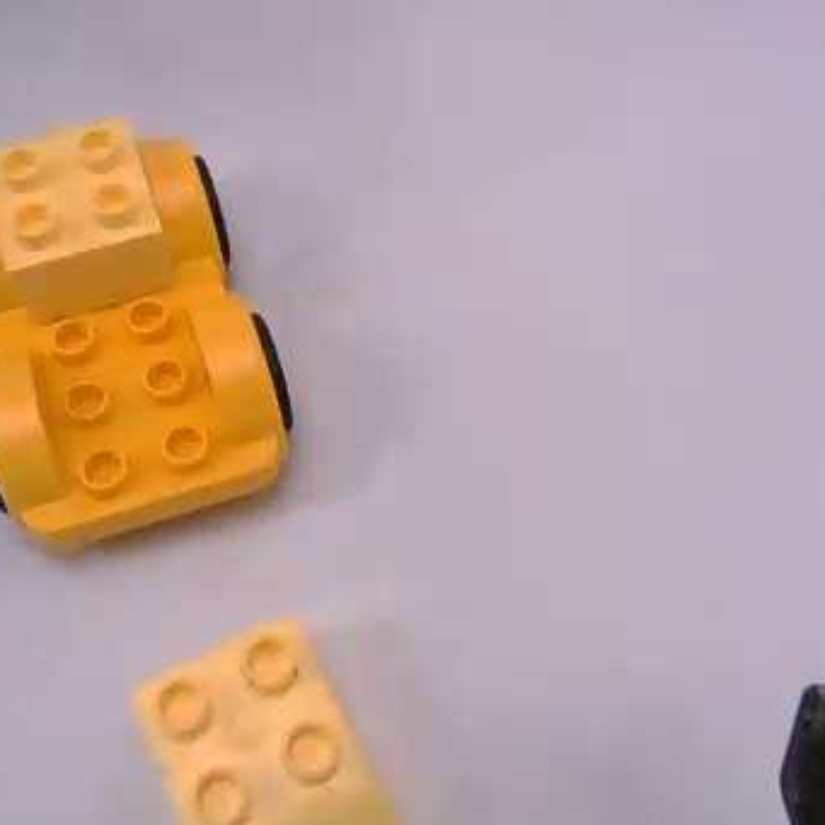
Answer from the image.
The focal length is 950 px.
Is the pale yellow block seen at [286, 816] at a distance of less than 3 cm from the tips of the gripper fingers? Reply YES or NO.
NO
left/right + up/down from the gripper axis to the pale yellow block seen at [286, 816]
0.6 cm to the left, 5.2 cm down
